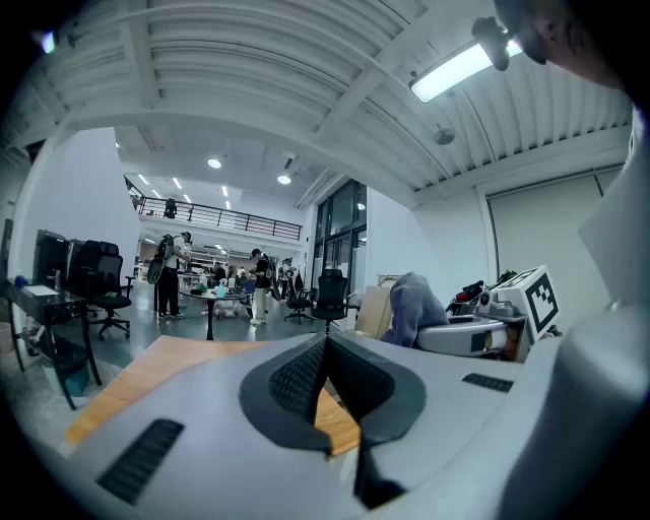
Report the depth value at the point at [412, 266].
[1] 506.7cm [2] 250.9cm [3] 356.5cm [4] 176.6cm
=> 2
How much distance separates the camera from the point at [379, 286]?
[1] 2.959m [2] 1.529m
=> 1
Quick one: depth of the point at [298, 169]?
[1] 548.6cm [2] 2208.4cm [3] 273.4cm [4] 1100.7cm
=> 1
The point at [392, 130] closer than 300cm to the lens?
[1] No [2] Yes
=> 2
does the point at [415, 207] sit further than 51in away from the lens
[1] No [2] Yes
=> 2
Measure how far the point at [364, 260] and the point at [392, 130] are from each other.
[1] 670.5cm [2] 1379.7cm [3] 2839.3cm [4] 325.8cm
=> 4
